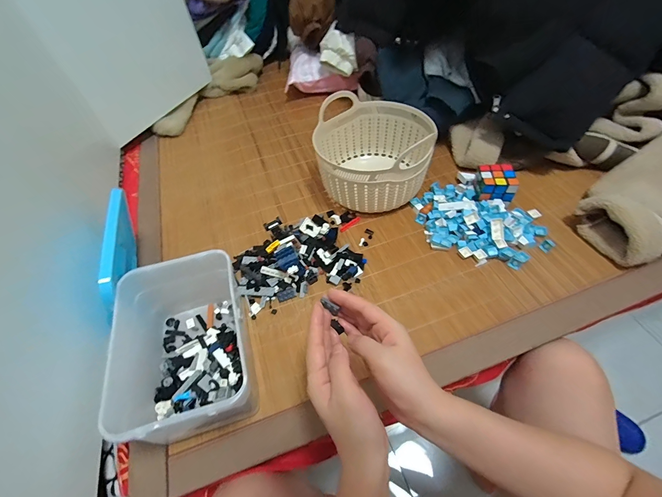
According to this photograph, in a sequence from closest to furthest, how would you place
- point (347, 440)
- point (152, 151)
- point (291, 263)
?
point (347, 440) → point (291, 263) → point (152, 151)

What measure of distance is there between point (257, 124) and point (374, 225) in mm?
490

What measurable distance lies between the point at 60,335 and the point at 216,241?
0.893 feet

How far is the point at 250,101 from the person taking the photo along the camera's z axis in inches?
36.78

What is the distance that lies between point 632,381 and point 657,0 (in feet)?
3.12

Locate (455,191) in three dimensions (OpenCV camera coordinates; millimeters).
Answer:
(252, -116, 638)

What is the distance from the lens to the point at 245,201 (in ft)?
2.24

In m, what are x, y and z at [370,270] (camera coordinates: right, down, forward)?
(0.069, 0.038, 0.546)

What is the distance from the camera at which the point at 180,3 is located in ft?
2.70

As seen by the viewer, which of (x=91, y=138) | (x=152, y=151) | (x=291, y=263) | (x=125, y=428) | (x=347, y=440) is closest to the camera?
(x=347, y=440)

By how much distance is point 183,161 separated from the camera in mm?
781

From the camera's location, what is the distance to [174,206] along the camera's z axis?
68.4 cm

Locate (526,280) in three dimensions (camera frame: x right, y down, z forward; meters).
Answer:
(0.319, 0.053, 0.512)

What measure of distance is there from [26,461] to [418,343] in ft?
1.54

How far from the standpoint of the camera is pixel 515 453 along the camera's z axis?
281 millimetres

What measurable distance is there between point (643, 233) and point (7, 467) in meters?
0.84

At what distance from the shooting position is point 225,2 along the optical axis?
33.24 inches

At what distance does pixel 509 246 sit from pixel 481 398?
49.1 cm

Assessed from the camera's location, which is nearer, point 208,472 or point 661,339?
point 208,472

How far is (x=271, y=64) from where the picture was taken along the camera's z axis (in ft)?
3.45

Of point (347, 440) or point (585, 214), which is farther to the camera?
point (585, 214)

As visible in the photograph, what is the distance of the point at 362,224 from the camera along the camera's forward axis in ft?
2.02

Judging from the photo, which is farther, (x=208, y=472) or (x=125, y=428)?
(x=208, y=472)
